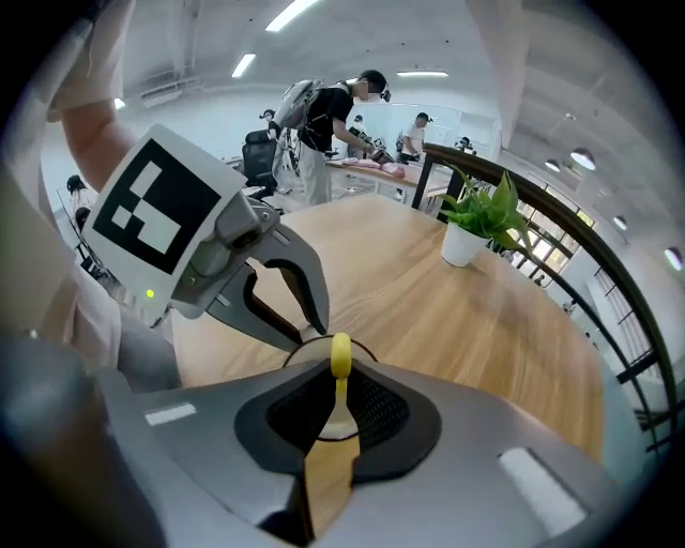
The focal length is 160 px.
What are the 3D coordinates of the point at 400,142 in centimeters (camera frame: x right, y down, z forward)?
(110.8, -258.0, 245.6)

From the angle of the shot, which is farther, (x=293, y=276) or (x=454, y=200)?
(x=454, y=200)

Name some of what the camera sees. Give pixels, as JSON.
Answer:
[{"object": "brush", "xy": [339, 353]}]

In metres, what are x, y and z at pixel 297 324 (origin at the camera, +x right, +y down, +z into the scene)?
(-0.072, 0.074, 0.245)

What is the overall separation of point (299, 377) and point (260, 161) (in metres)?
2.233

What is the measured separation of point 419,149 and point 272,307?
135.78 inches

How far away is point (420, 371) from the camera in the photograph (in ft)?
0.644

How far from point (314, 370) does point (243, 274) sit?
8.9 cm

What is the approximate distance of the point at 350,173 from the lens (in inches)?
49.46

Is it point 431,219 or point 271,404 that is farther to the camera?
point 431,219

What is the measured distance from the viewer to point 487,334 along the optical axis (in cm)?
23.3

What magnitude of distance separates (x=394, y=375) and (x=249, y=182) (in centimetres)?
223.6

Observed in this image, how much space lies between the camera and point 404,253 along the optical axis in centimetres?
38.5

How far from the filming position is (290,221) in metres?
0.476

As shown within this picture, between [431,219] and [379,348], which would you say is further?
[431,219]

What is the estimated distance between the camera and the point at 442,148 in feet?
1.646

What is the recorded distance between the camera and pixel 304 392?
2.70 inches

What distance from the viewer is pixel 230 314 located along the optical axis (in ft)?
0.370
